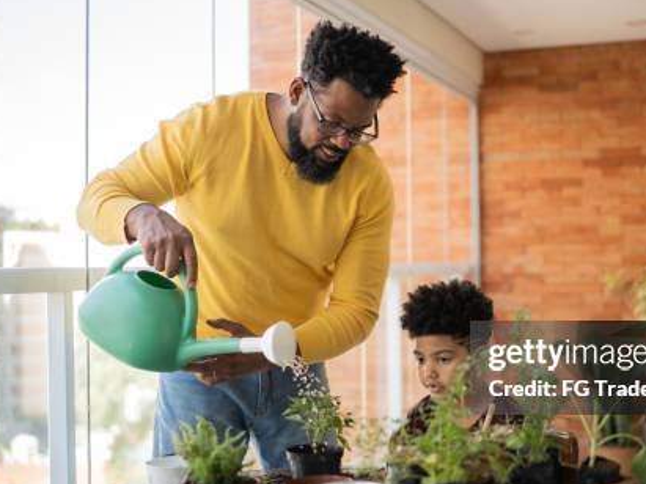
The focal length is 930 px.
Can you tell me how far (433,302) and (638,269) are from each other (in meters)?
3.13

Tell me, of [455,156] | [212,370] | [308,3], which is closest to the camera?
[212,370]

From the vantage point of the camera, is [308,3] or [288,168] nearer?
[288,168]

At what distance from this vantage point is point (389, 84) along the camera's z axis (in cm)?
177

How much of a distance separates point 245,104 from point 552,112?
144 inches

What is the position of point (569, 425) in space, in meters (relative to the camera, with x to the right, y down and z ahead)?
(1.31, 0.97, 4.83)

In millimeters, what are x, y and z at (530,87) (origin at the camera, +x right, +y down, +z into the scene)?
(1192, -890, 5273)

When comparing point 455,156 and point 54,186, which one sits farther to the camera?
point 455,156

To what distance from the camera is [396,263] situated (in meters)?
4.95

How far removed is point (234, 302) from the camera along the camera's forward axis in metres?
1.85

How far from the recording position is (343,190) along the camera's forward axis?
1912 millimetres

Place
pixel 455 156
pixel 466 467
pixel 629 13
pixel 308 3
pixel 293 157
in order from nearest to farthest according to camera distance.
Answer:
pixel 466 467
pixel 293 157
pixel 308 3
pixel 629 13
pixel 455 156

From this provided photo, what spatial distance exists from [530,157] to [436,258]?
80cm

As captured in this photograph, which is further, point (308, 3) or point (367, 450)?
point (308, 3)

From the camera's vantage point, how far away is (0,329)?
2.05 meters

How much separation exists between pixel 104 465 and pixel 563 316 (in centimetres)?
308

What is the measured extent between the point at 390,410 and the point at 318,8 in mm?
2164

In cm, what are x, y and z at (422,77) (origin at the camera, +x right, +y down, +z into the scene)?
(54, -89, 500)

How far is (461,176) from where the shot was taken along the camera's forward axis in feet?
17.6

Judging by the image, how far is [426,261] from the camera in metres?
5.17

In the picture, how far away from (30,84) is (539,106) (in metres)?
3.70

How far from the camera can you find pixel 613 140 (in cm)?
508

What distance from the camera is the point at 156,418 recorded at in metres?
1.90
